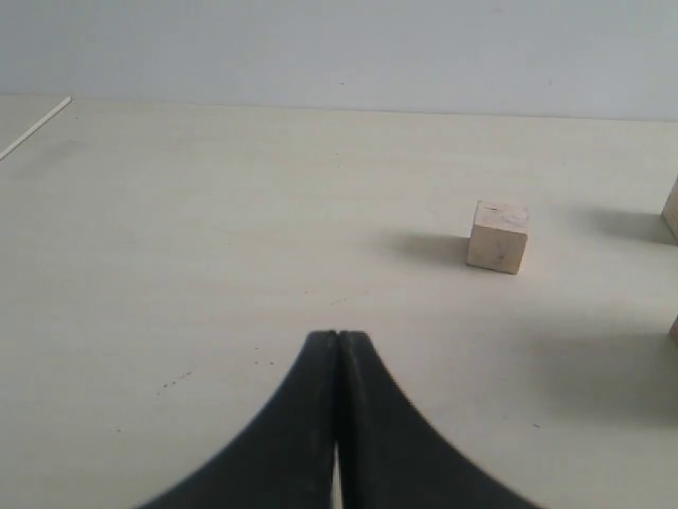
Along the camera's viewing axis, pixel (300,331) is 357 mm out.
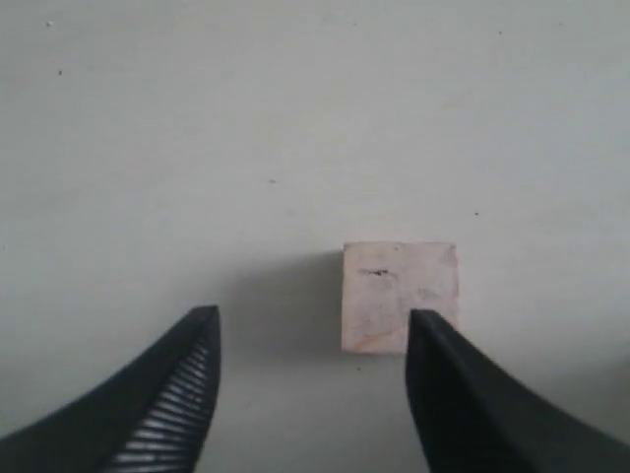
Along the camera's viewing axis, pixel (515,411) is 75 mm out.
